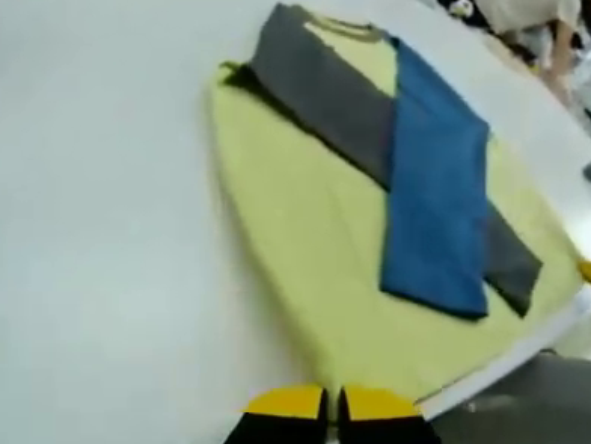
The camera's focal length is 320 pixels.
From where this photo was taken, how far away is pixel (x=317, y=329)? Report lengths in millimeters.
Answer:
around 150mm
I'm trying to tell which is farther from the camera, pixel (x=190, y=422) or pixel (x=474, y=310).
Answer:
pixel (x=474, y=310)
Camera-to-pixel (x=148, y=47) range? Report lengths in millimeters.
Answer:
around 229mm
